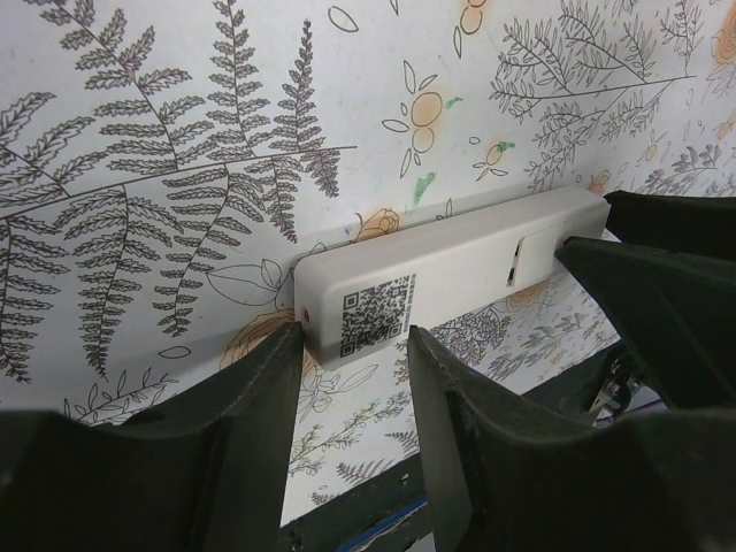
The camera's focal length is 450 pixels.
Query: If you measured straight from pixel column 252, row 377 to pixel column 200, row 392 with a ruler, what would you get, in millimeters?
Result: Somewhere around 12 mm.
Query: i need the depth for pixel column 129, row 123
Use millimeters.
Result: The depth is 101 mm.
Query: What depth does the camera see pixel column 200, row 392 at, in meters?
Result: 0.088 m or so.
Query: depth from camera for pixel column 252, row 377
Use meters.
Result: Maybe 0.096 m.
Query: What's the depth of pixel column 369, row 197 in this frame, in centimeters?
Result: The camera is 15.0 cm from pixel column 369, row 197.
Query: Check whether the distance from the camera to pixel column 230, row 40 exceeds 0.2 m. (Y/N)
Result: N
